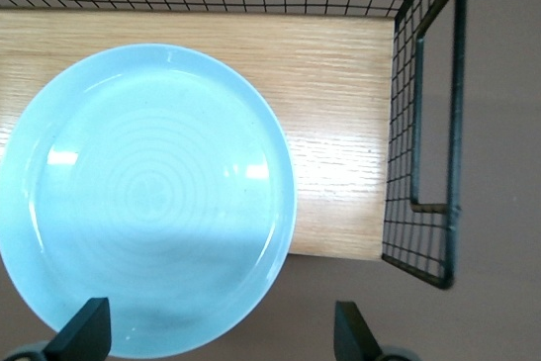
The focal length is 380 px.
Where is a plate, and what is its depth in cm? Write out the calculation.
Pixel: (144, 191)
Endpoints: (9, 139), (284, 259)
Apparent size = sqrt((284 - 9)^2 + (259 - 139)^2) = 300 px
Actual size: about 18.4 cm
Depth = focal length * actual size / apparent size = 380 * 18.4 / 300 = 23.3 cm
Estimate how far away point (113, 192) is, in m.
0.245
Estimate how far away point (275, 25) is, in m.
0.248
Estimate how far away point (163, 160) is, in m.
0.244
